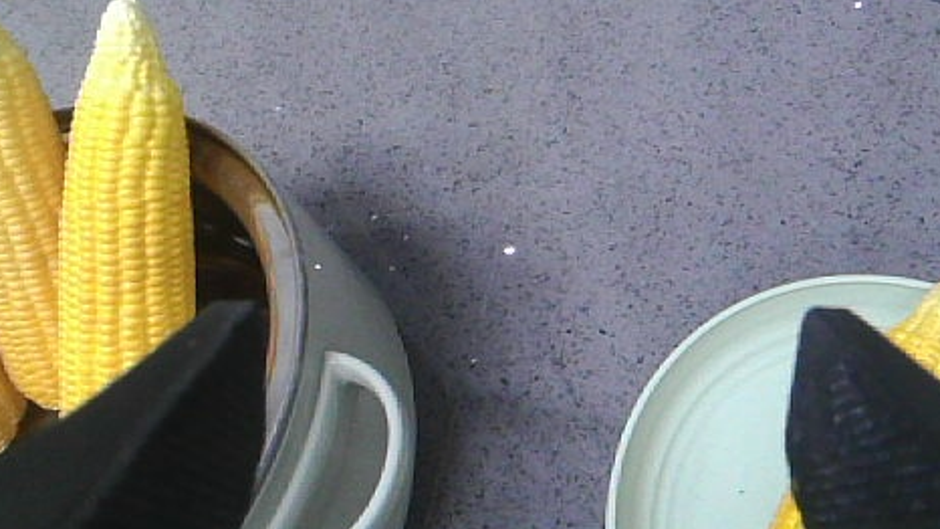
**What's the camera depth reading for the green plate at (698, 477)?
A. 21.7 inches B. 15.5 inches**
B

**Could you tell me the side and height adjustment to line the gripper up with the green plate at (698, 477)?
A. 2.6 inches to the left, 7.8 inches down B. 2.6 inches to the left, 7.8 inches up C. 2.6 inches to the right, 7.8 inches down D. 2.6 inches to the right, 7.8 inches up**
C

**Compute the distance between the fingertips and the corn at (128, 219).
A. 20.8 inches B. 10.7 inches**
B

